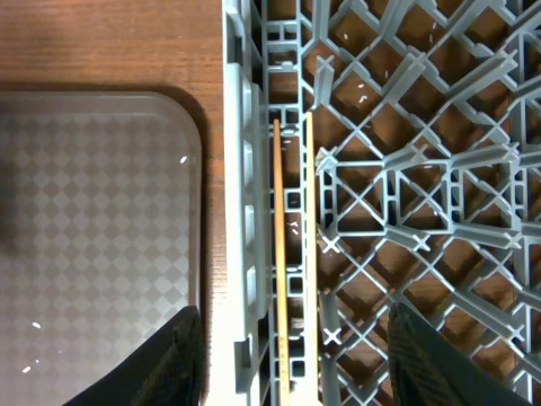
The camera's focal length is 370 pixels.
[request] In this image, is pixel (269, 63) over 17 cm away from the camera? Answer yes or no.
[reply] Yes.
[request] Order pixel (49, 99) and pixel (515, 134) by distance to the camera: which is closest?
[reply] pixel (515, 134)
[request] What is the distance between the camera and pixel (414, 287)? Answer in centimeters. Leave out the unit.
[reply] 29.1
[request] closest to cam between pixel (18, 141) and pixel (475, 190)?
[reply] pixel (475, 190)
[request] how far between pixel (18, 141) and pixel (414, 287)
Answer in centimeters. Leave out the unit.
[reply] 35.8
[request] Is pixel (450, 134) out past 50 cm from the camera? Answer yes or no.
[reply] No.
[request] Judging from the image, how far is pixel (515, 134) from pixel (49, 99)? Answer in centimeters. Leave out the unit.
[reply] 38.6
